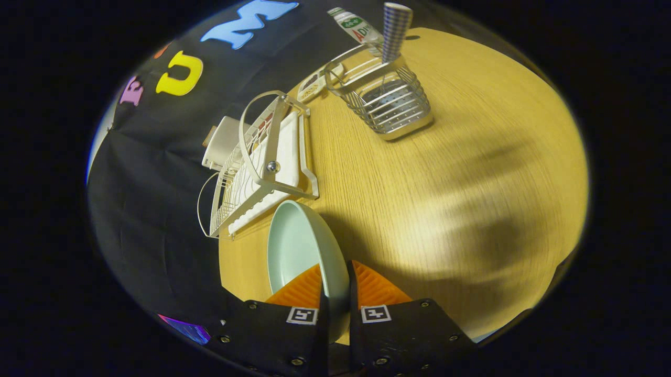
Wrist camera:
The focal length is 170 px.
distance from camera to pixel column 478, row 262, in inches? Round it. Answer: 3 in.
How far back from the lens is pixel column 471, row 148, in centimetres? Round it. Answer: 12 cm.
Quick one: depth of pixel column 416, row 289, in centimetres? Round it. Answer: 11 cm.
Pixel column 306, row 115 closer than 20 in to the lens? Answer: Yes.
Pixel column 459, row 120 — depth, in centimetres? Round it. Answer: 13 cm.
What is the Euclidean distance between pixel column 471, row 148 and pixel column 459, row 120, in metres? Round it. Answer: 0.04 m.
